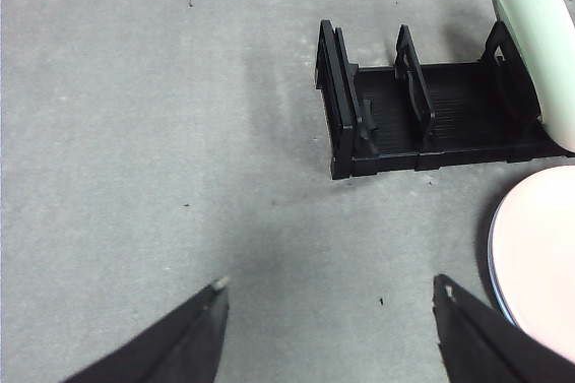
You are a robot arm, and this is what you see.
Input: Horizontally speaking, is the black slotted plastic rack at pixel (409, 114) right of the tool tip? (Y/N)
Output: Y
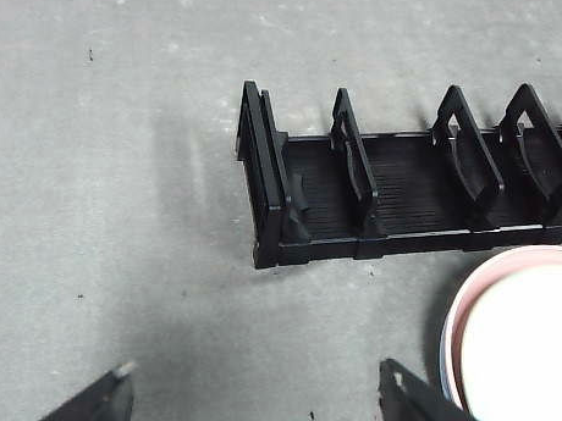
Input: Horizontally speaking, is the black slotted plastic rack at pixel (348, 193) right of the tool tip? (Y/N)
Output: Y
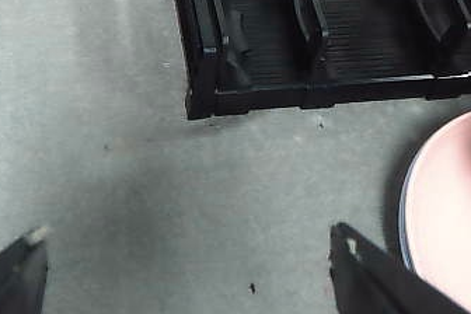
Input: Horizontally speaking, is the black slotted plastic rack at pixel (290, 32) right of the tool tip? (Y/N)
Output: Y
